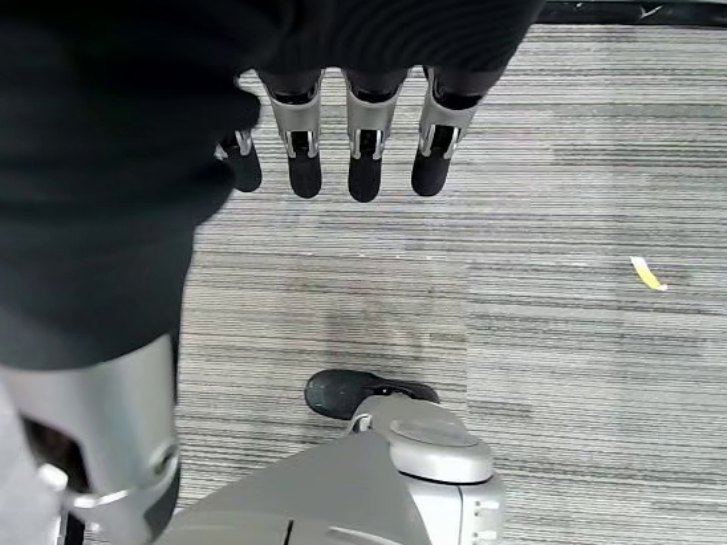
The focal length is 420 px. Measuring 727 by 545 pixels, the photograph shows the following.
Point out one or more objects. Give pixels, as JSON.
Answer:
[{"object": "striped floor", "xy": [600, 377]}]

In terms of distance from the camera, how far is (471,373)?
0.633m

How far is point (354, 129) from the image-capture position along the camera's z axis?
172 mm

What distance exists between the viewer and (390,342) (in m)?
0.643

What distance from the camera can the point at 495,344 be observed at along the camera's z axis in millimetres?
639

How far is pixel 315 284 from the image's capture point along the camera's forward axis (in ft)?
2.163

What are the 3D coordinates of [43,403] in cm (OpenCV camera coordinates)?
(-4.9, 2.0, 6.2)

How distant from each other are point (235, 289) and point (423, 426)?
43.2 cm

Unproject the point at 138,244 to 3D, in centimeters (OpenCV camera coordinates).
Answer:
(-3.4, -0.4, 6.2)

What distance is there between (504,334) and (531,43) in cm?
48.7

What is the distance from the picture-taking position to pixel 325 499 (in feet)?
0.603

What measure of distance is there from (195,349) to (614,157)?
724 mm

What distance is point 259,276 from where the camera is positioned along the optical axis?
0.662 metres

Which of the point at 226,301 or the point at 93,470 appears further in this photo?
the point at 226,301

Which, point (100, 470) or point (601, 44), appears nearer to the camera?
point (100, 470)

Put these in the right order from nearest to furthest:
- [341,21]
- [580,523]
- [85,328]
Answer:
[85,328], [341,21], [580,523]

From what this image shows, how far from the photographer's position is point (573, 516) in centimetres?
59.5

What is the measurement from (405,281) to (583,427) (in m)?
0.325
